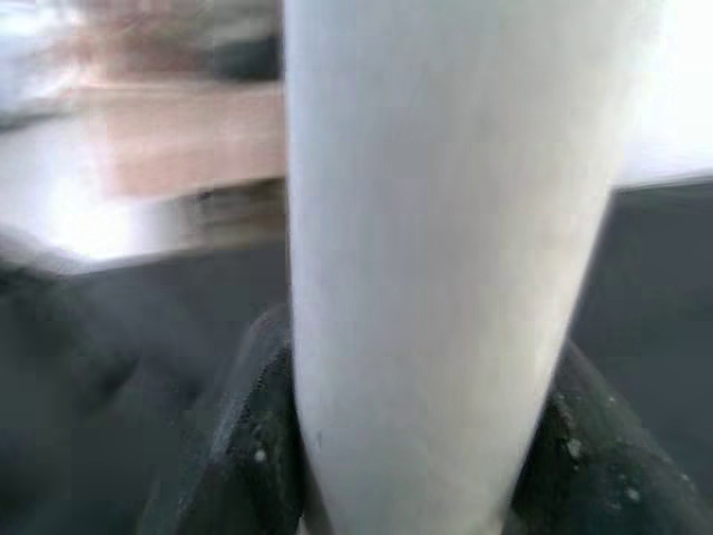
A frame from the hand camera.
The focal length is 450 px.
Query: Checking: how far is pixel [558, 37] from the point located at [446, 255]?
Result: 2.3 centimeters.
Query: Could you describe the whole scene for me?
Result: A smooth, pale whitish object that narrows toward the bottom fills the middle of the view, with dark, speckled gripper parts on either side of its lower end. Behind it is a dark grey surface, and the upper left has blurry patches of brownish-pink and bright white. The background is too blurred to make out clearly.
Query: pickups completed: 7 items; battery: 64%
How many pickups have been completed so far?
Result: 7 items have been picked up so far.
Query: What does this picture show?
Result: It shows a close-up of a pale, tapering object between the dark fingers of a gripper, with a blurry background behind it.
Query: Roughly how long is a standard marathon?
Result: About 42 kilometres
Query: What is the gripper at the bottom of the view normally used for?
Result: Grasping and holding things
